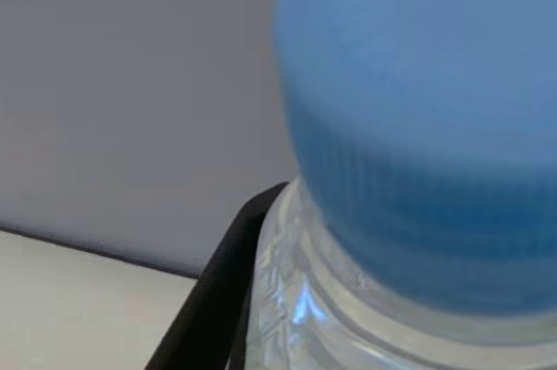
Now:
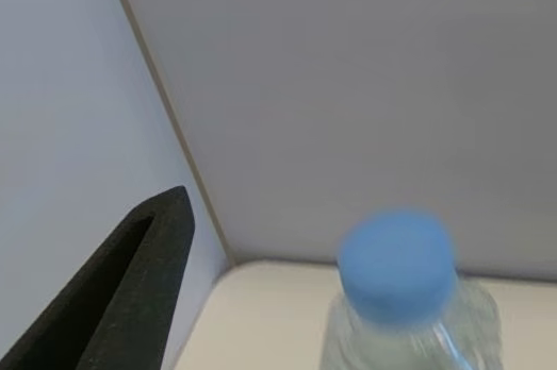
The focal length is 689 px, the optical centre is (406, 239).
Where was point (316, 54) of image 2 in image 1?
out of view
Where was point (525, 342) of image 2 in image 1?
[48, 311]
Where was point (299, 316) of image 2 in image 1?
out of view
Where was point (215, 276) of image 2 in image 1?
out of view
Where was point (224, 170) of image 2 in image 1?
out of view
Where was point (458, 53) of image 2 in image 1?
out of view
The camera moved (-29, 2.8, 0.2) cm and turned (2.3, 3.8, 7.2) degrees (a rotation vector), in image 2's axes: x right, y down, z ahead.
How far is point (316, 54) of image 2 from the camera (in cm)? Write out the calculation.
In image 1: out of view, so can't triangulate
Depth ≈ 32.4 cm
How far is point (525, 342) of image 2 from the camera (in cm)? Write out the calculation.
In image 1: (48, 311)
Lens distortion: small
Without the rotation = (48, 311) rotated by (-2.3, -3.8, -7.2) degrees = (0, 392)
Parallax in x = 0 − 525 = -525 px
Pixels from centre = 0 − 406 = -406 px
Depth = (focal length × move right − pixels from centre × move ahead) / parallax = (689 × (-29) − (-406) × 0.2) / (-525) = (-19981 − (-81.2)) / (-525) = -19899.8 / (-525) = 37.9 cm
